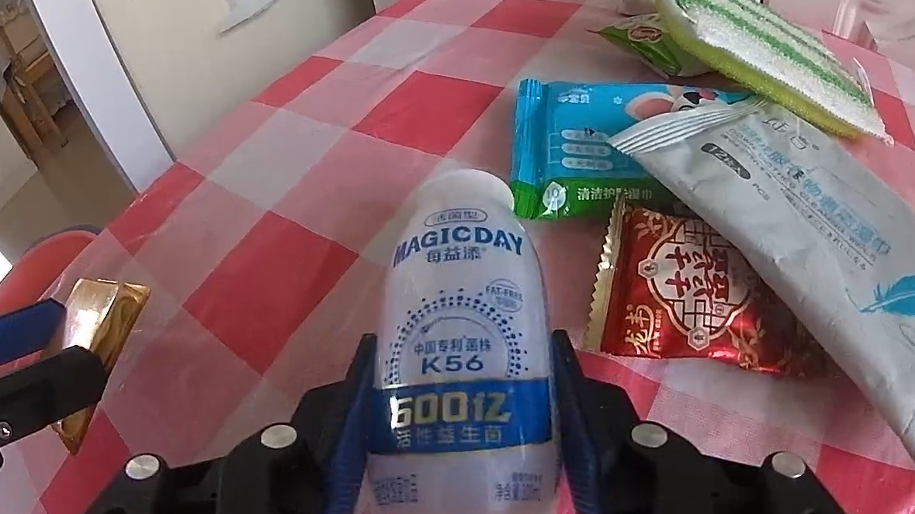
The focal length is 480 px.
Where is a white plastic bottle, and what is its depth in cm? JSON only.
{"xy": [465, 424], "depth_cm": 8.7}
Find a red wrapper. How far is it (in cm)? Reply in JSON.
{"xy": [676, 291], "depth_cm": 12.4}
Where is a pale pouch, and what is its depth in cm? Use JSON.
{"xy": [861, 270], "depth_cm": 10.2}
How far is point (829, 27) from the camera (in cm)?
25.6
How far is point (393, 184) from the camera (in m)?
0.195
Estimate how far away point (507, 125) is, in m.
0.209
